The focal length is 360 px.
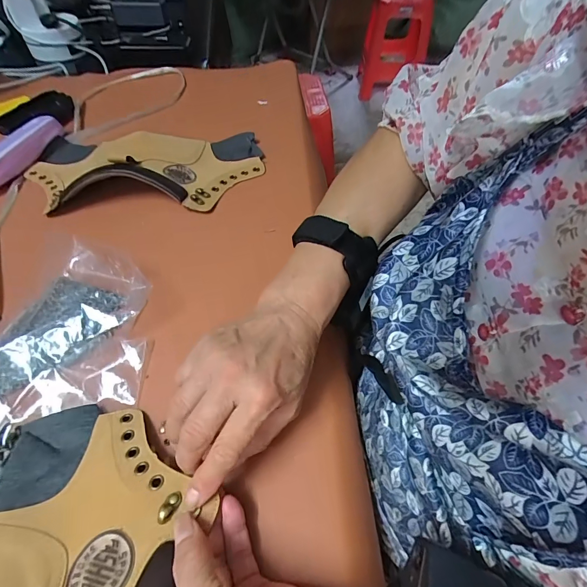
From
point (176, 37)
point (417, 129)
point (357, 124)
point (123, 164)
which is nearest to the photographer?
point (417, 129)

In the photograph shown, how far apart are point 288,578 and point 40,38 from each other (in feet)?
2.878

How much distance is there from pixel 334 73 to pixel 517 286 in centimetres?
191.4

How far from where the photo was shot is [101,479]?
242 millimetres

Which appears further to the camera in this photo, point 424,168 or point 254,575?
point 424,168

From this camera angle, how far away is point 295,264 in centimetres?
27.9

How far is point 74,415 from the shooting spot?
0.277 metres

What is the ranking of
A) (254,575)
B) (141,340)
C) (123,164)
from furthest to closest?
(123,164) > (141,340) > (254,575)

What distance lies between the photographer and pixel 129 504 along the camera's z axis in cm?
22.6

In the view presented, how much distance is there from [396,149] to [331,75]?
174.5cm

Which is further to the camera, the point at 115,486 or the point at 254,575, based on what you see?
the point at 115,486

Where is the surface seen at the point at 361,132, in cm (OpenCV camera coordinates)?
(33.1, -78.4, 173.9)

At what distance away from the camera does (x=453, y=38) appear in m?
2.033

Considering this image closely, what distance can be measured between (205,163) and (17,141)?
223 mm

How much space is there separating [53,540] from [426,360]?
0.248 metres

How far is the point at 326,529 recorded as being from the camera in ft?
0.785

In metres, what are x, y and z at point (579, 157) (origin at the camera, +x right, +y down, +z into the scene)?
(0.136, -0.065, 0.170)

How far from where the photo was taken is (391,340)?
0.698 ft

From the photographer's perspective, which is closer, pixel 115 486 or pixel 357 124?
pixel 115 486

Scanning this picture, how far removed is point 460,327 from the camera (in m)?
0.200

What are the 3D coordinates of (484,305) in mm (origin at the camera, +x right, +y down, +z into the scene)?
(110, 7, 205)

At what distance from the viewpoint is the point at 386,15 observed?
1.699 metres

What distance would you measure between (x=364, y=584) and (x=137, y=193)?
1.424 feet
